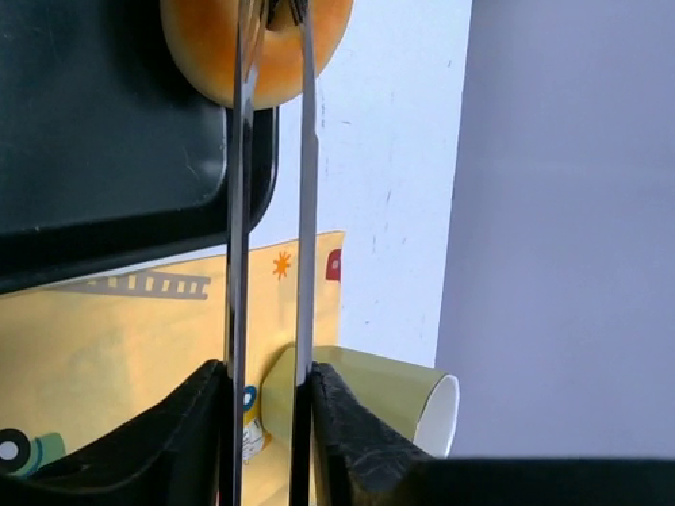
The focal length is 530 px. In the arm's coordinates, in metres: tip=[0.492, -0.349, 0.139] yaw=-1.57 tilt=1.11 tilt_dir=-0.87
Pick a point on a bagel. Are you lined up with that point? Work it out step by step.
Bagel: pixel (196, 11)
Spot straight below the gripper: (35, 313)
Error right in the image ≈ 0.061 m
Error up in the image ≈ 0.115 m
Image right, in the arm's axes = (cos(yaw), sin(yaw)) = (cos(-1.57), sin(-1.57)) = (0.001, -1.000)
Image up, in the arm's axes = (-sin(yaw), cos(yaw)) = (1.000, 0.001)
Move = error right × image right + error up × image up = 0.061 × (0.001, -1.000) + 0.115 × (1.000, 0.001) = (0.115, -0.061) m
Target = tip + move = (0.492, -0.349) + (0.115, -0.061) = (0.607, -0.410) m
Distance to move = √(0.115² + (-0.061)²) = 0.130 m
Lined up (within 0.02 m)? 0.130 ≥ 0.02, so no
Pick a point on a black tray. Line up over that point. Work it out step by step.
Black tray: pixel (79, 160)
Spot straight below the gripper: (35, 313)
Error right in the image ≈ 0.025 m
Error up in the image ≈ 0.059 m
Image right, in the arm's axes = (cos(yaw), sin(yaw)) = (cos(-1.57), sin(-1.57)) = (0.001, -1.000)
Image up, in the arm's axes = (-sin(yaw), cos(yaw)) = (1.000, 0.001)
Move = error right × image right + error up × image up = 0.025 × (0.001, -1.000) + 0.059 × (1.000, 0.001) = (0.059, -0.025) m
Target = tip + move = (0.492, -0.349) + (0.059, -0.025) = (0.551, -0.374) m
Distance to move = √(0.059² + (-0.025)²) = 0.064 m
Lined up to begin with (within 0.02 m)? 0.064 ≥ 0.02, so no
